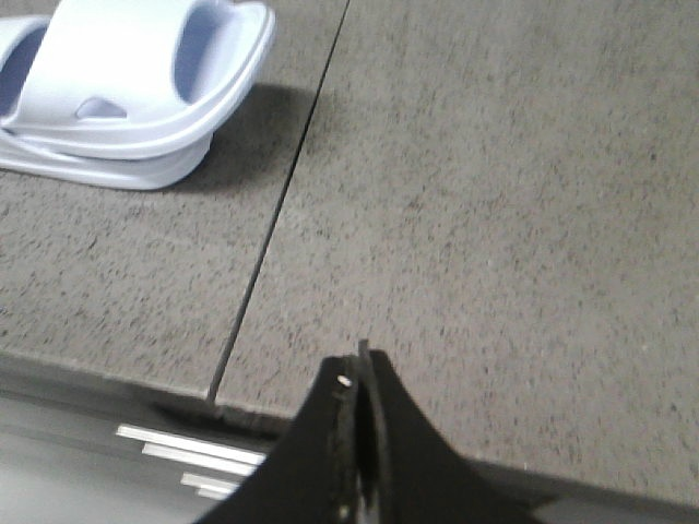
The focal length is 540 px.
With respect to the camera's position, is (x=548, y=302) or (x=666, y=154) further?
(x=666, y=154)

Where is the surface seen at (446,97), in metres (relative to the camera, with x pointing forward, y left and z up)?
(0.400, -0.074, 0.113)

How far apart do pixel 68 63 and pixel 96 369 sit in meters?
0.166

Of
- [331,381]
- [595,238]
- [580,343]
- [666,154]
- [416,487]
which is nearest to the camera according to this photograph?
[416,487]

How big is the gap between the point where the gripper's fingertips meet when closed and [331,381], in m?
0.020

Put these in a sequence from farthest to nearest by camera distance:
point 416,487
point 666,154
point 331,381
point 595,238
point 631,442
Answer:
point 666,154, point 595,238, point 631,442, point 331,381, point 416,487

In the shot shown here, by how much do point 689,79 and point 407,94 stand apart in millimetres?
215

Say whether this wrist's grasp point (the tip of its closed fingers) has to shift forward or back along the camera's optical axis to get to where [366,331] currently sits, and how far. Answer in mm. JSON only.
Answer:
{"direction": "forward", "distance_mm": 183}

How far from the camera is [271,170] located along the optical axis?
1.184 feet

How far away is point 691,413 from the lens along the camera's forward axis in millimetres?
275

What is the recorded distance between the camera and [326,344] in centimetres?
29.5

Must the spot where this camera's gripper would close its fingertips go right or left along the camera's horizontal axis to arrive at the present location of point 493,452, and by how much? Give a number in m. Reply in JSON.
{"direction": "right", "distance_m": 0.069}

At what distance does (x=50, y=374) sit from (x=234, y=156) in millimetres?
173

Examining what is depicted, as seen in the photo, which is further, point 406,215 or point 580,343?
point 406,215

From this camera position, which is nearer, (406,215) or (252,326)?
(252,326)

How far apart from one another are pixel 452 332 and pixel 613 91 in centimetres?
24.0

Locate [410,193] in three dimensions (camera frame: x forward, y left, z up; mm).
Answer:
(351, -42, 36)

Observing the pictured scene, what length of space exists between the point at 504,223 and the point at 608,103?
0.143 meters

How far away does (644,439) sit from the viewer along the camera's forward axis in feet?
0.877

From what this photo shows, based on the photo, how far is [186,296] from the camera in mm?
311

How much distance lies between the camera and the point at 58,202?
1.136ft

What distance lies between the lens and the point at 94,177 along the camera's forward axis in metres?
0.343

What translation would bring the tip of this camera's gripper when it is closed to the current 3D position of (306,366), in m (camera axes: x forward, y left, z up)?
(0.172, 0.024, -0.031)

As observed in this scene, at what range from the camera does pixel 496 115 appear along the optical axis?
39.1 centimetres

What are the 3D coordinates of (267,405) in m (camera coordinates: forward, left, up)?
(0.277, 0.041, -0.080)

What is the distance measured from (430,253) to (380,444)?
0.830ft

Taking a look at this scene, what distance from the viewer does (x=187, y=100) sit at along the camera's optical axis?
295 mm
